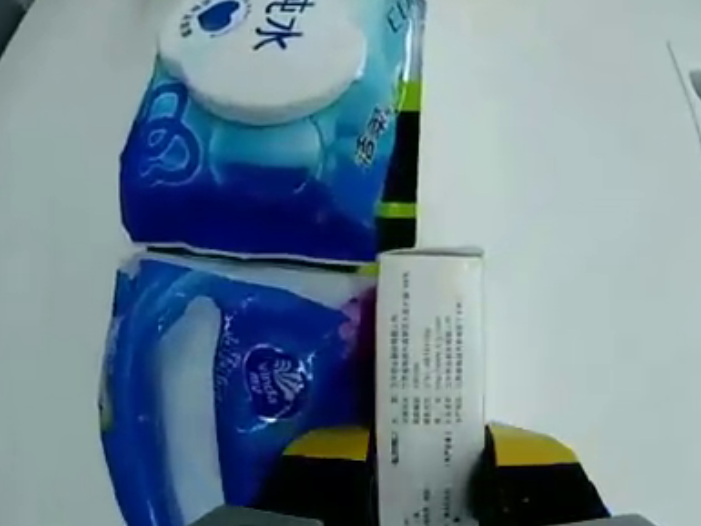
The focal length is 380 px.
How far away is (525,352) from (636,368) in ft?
0.214

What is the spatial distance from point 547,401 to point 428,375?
0.092 m

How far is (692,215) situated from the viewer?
0.518 feet

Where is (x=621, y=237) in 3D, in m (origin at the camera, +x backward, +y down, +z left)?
(-0.157, -0.012, -0.134)

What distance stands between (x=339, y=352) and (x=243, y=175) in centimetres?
5.6

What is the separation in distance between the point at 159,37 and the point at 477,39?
162mm

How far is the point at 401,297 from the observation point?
0.096 metres

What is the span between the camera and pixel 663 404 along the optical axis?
0.464ft

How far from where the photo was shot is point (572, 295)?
0.153 meters

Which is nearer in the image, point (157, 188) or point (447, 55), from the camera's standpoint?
point (157, 188)

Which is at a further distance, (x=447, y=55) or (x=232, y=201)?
(x=447, y=55)

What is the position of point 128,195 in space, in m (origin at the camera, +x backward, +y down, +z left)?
(-0.113, -0.021, 0.076)

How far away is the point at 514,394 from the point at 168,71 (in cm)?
17.9

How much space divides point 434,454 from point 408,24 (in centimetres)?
16.2

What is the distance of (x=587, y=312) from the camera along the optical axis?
0.497 ft

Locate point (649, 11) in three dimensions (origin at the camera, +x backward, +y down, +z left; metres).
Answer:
(-0.187, -0.204, -0.225)

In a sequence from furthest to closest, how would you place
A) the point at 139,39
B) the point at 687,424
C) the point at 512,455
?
the point at 139,39 → the point at 687,424 → the point at 512,455

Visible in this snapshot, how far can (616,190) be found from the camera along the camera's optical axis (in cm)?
16.1

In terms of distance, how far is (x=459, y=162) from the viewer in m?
0.165

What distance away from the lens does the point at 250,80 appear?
0.095 metres

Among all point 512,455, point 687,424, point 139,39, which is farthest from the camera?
point 139,39

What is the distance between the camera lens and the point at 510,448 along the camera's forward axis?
8.0 centimetres

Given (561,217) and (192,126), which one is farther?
(561,217)
